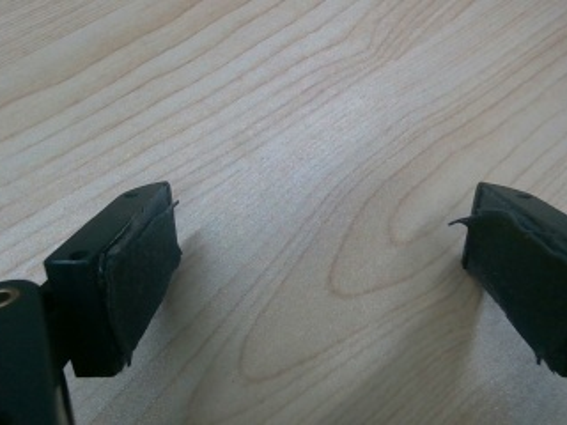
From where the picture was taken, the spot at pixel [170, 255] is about 91 mm away.
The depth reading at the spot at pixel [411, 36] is 138 mm.
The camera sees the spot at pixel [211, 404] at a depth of 88 mm.
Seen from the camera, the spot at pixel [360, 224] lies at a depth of 107 mm.
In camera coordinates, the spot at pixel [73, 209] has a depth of 109 mm.
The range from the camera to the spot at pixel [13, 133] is 120 mm.
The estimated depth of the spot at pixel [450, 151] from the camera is 117 mm.
